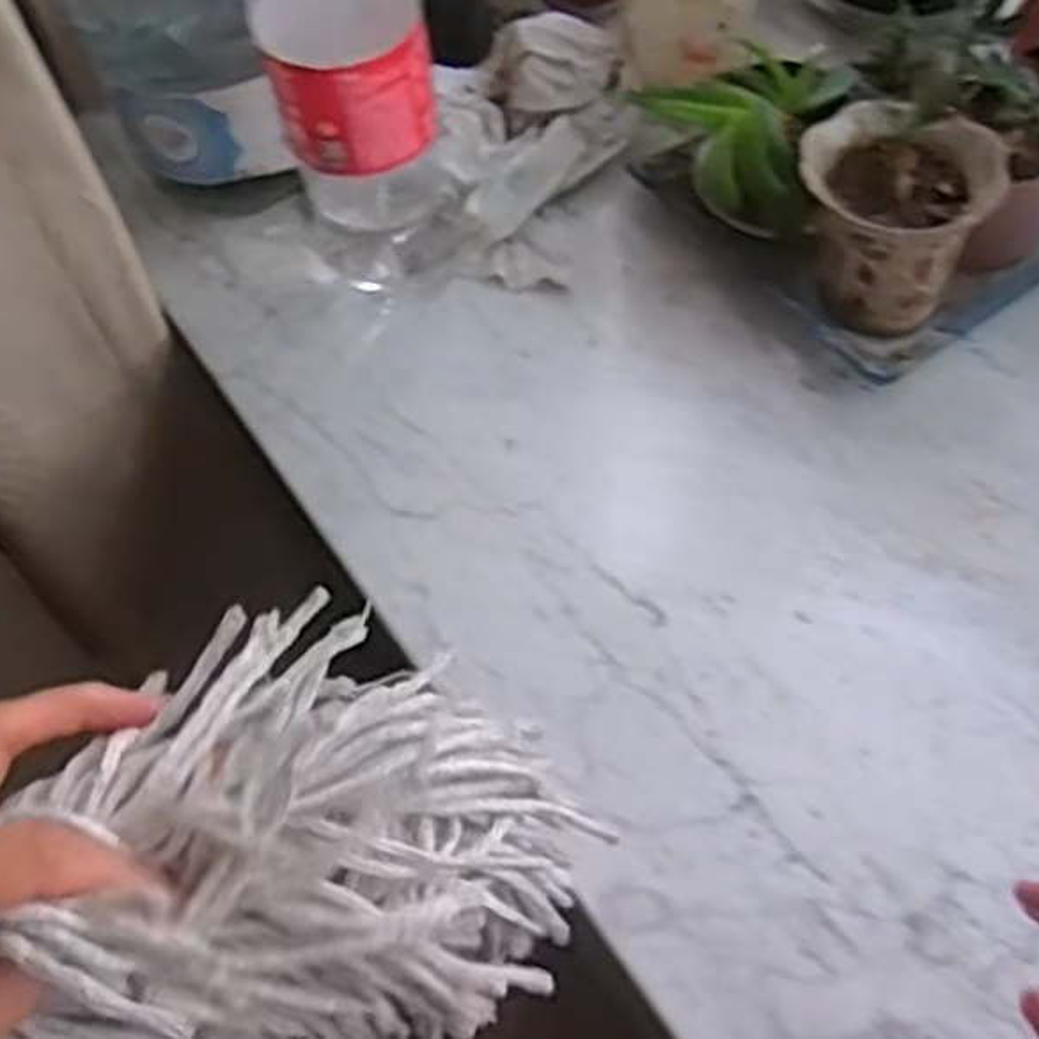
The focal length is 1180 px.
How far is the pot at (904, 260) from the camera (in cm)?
70.4
